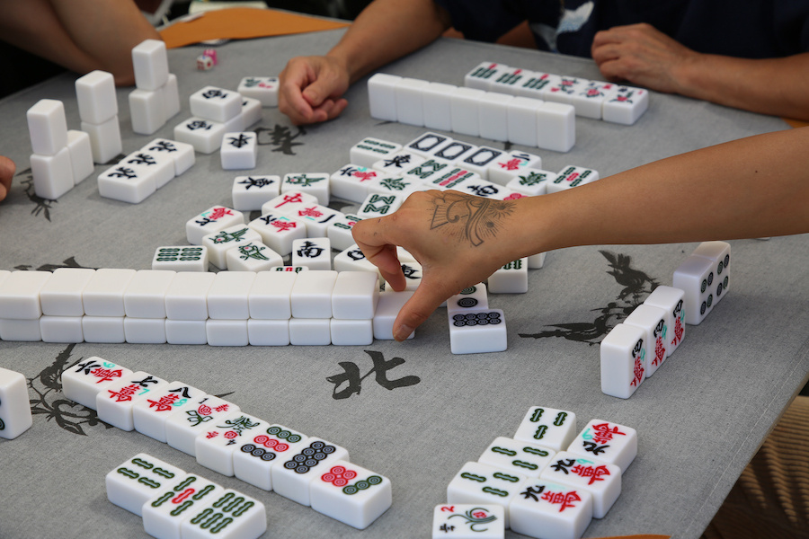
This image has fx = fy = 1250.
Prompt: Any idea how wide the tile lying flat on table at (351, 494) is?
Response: The tile lying flat on table at (351, 494) has a width of 33 mm.

